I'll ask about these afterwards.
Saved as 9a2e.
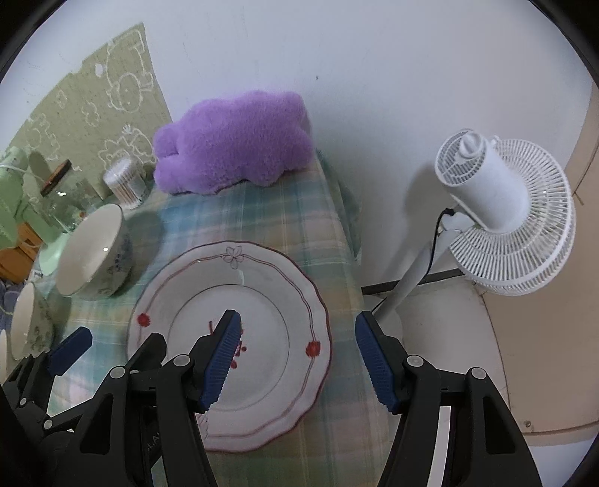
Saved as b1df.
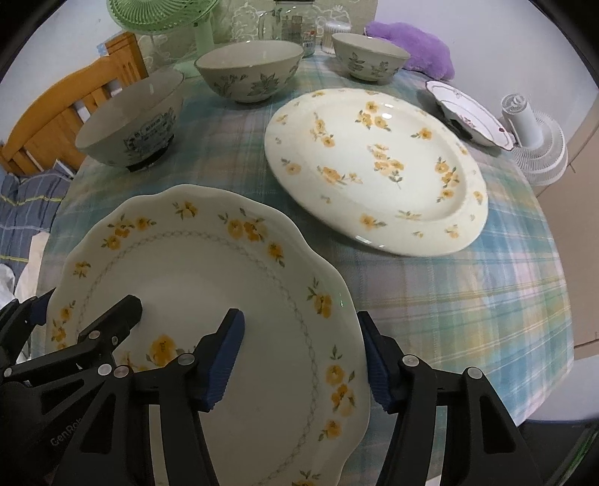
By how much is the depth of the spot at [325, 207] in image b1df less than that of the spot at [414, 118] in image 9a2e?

17.6cm

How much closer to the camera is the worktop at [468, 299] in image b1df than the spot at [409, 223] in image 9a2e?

41.0cm

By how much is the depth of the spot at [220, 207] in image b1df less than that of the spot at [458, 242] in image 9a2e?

22.3cm

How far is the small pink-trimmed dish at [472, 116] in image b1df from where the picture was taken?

26.9cm

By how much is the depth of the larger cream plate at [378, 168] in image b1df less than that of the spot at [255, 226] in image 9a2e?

6.6cm

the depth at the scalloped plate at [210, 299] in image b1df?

12.8cm

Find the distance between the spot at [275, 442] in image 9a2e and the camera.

13.6cm

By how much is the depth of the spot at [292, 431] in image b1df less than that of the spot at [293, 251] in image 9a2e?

13.7cm

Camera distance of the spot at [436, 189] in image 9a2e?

45.5cm

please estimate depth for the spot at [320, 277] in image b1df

10.3cm

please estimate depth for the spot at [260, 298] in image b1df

12.3cm

